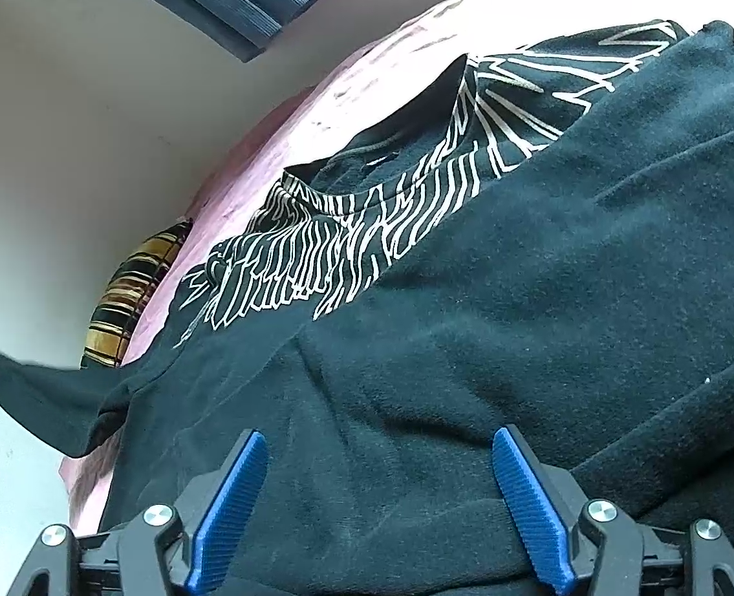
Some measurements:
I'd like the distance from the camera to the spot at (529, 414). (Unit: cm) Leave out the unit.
11.0
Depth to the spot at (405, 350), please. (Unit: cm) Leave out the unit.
15.7
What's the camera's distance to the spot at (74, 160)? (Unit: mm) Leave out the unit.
930
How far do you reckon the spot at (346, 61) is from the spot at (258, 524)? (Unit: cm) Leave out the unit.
73.9
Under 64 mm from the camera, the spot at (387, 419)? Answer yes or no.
No.
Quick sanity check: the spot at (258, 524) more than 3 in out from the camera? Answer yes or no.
Yes.
